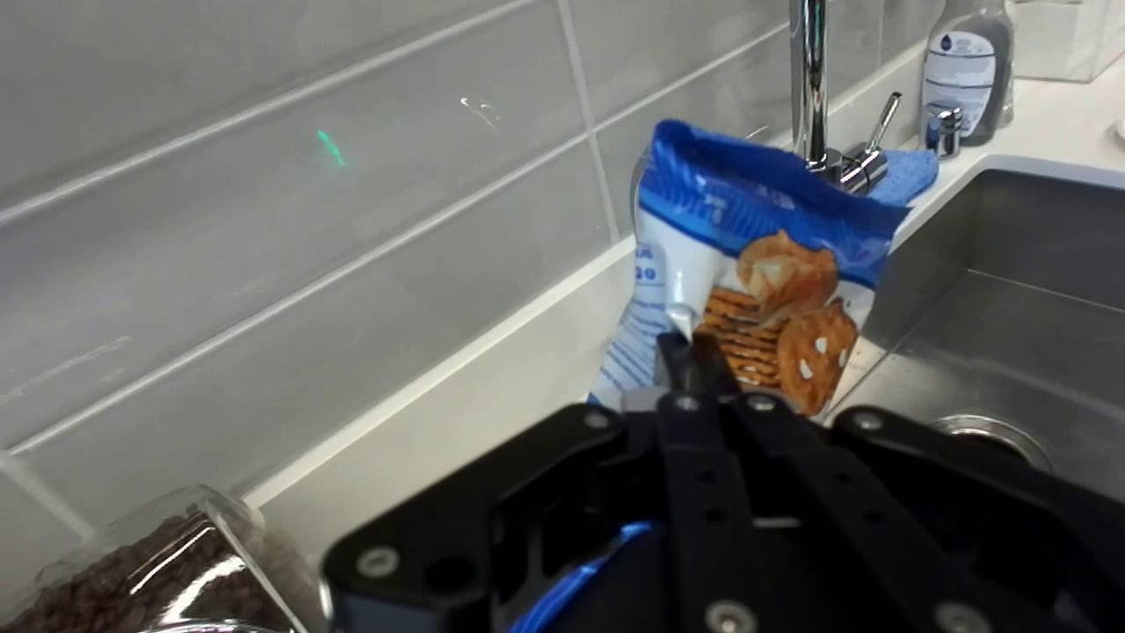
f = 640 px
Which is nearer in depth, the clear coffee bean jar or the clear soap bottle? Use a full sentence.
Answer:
In the depth comparison of the clear coffee bean jar and the clear soap bottle, the closer one is the clear coffee bean jar.
